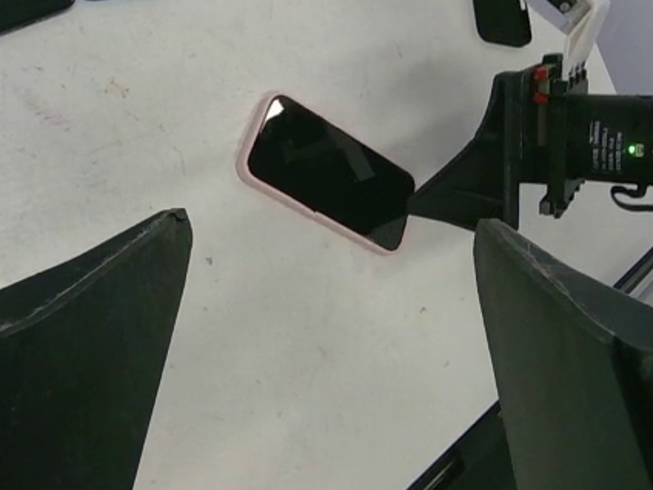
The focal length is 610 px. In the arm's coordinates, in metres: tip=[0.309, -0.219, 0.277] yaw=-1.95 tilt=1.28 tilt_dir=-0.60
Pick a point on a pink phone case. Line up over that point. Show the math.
Pink phone case: at (245, 174)
Going straight down, the gripper lands at: (82, 300)
Gap right in the picture ≈ 0.096 m
Gap up in the picture ≈ 0.092 m
Picture right, in the arm's axes = (cos(yaw), sin(yaw)) = (cos(-1.95), sin(-1.95)) = (-0.370, -0.929)
Picture up, in the arm's axes = (-sin(yaw), cos(yaw)) = (0.929, -0.370)
Move = gap right · picture right + gap up · picture up = 0.096 · (-0.370, -0.929) + 0.092 · (0.929, -0.370) = (0.050, -0.123) m
Target = tip + move = (0.309, -0.219) + (0.050, -0.123) = (0.359, -0.342) m
Distance to move = √(0.050² + (-0.123)²) = 0.133 m
Lined up before moving (within 0.02 m)? 0.133 ≥ 0.02, so no
